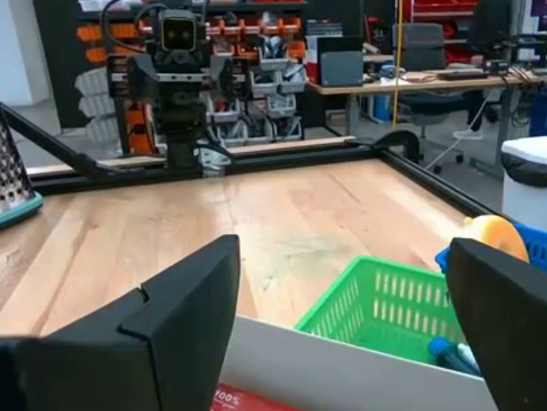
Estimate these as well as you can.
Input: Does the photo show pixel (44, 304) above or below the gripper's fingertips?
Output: below
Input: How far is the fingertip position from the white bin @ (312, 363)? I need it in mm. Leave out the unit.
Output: 152
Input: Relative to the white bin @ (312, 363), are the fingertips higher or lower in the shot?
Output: higher
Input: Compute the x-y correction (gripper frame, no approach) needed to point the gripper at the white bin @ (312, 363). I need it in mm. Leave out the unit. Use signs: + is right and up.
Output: (-4, -123)
